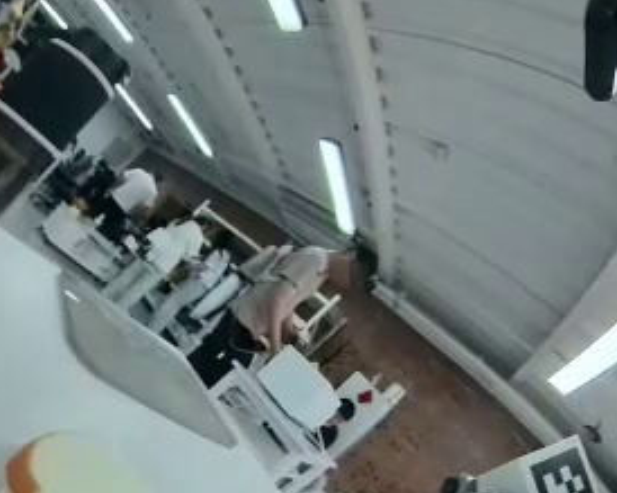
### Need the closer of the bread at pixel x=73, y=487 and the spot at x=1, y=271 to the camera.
The bread at pixel x=73, y=487 is nearer the lens.

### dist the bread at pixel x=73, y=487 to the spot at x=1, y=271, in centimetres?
Close to 29.7 cm.

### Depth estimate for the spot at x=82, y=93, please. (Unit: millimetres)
Roughly 288 mm.

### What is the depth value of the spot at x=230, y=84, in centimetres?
411.0 cm.

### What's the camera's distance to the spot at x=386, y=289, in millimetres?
About 4438 mm from the camera.

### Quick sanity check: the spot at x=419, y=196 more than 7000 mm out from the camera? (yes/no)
No.

